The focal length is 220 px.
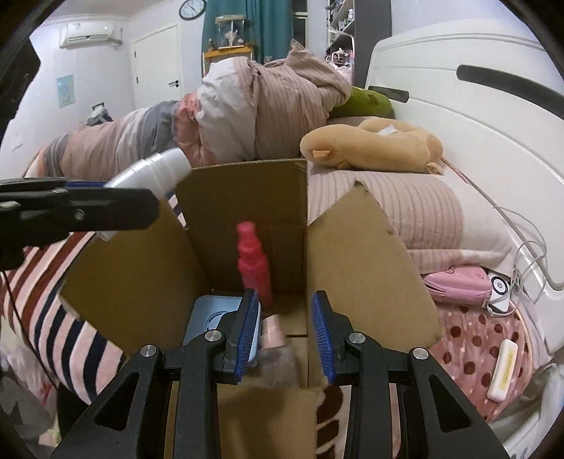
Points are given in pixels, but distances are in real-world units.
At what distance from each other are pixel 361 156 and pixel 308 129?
0.801 feet

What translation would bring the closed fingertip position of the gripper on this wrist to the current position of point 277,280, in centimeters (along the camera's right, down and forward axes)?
(-0.5, 1.2, 13.6)

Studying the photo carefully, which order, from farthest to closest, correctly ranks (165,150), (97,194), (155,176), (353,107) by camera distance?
1. (353,107)
2. (165,150)
3. (155,176)
4. (97,194)

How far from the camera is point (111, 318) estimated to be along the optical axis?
11.2 cm

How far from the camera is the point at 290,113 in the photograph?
0.51 meters

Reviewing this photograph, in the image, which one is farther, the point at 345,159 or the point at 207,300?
the point at 345,159

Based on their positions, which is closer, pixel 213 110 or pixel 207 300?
pixel 207 300

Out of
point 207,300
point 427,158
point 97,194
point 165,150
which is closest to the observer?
point 97,194

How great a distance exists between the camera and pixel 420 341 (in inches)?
2.86

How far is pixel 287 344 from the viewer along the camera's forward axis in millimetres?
206

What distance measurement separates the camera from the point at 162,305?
17.6 cm

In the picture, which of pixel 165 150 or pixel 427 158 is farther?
pixel 165 150

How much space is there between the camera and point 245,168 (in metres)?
0.18

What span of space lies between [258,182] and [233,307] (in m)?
0.14

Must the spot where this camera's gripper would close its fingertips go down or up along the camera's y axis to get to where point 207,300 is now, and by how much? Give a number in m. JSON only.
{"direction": "down", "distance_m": 0.034}

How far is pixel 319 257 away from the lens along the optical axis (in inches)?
6.63

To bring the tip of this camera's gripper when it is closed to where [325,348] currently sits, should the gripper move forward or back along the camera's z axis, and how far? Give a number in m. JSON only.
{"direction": "back", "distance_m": 0.051}

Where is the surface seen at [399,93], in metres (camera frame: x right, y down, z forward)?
(0.510, -0.632, 0.670)

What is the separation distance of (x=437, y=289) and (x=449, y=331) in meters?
0.06

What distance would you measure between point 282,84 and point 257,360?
61.2cm

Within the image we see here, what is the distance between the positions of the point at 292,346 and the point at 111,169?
2.550 ft

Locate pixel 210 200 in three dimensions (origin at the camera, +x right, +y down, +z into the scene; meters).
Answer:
(-0.068, -0.039, 0.199)

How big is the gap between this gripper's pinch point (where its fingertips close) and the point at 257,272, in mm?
91

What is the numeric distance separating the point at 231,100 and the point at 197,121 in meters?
0.14

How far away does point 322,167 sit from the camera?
0.46m

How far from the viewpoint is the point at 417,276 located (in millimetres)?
93

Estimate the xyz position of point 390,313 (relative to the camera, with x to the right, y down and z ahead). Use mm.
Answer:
(54, 36, 94)
